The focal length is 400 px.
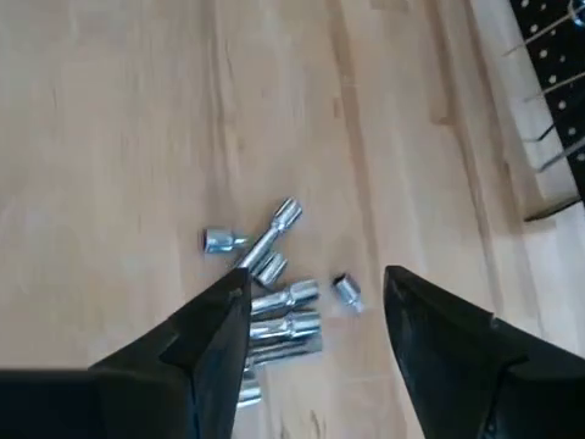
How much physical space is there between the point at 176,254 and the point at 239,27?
0.16 meters

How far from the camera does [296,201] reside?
0.25 metres

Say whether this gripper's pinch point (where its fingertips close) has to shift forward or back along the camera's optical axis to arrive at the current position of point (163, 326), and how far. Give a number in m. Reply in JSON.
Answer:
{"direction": "back", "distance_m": 0.040}

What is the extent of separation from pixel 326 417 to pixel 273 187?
15.2 centimetres

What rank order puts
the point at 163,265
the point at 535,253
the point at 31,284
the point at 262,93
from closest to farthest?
the point at 31,284 → the point at 163,265 → the point at 262,93 → the point at 535,253

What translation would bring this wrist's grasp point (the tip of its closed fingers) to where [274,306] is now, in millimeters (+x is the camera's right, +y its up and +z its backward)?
(-18, -34, -128)

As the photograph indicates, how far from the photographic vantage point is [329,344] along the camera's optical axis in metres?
0.26

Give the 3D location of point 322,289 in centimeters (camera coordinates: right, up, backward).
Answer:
(2.0, -4.7, -26.6)

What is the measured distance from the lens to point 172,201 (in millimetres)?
232

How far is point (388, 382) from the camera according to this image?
27.6cm

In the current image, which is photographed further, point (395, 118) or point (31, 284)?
point (395, 118)

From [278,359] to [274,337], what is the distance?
13mm

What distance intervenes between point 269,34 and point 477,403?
0.28m

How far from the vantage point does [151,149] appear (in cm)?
23.2

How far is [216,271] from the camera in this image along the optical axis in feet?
0.78

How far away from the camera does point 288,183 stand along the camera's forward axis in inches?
10.57

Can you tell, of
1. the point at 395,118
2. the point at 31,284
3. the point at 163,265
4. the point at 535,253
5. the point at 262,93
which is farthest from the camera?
the point at 535,253

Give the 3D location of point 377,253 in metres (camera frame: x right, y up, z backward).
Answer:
(0.062, -0.024, -0.291)

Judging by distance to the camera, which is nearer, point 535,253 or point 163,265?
point 163,265

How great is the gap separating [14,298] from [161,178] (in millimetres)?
97

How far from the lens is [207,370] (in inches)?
2.41

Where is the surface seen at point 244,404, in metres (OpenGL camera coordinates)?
(-0.027, -0.105, -0.222)

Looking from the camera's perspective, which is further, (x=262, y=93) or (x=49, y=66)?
(x=262, y=93)

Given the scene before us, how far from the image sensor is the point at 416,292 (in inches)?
3.51

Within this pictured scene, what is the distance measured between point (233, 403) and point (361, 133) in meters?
0.25

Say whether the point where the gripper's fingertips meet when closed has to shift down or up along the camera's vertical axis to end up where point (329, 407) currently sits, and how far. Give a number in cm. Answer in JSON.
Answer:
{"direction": "down", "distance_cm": 10.3}

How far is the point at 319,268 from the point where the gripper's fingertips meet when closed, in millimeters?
160
